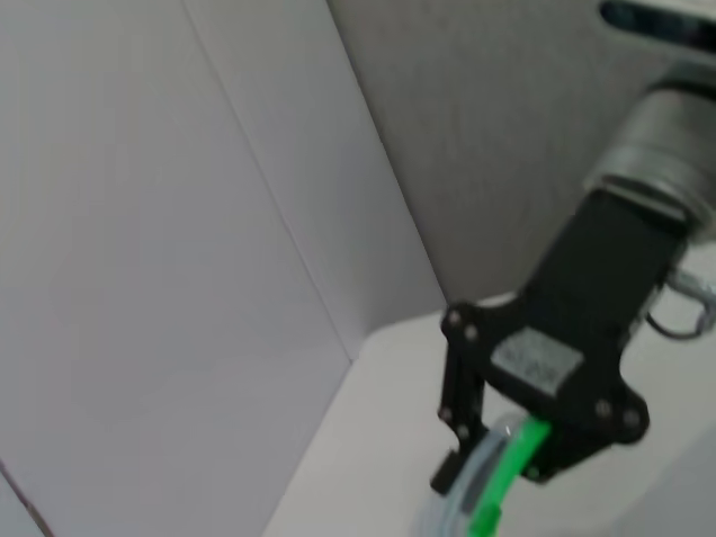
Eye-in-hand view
### Would you say the spot at pixel (37, 212) is behind the spot at pixel (173, 275), depth-wise, from the camera's view? (yes/no)
No.

### Would you say the spot at pixel (377, 248) is behind the spot at pixel (663, 262), depth-wise, from the camera's view? (yes/no)
Yes.

### Would you say the spot at pixel (691, 25) is behind the spot at pixel (418, 73), depth-wise, from the camera's view? (yes/no)
No.

### What is the distance between the camera and the spot at pixel (333, 131)?
Around 62.9 centimetres.

### what's the real distance the spot at pixel (418, 73) to the spot at pixel (377, 248)
Around 16.8 centimetres.

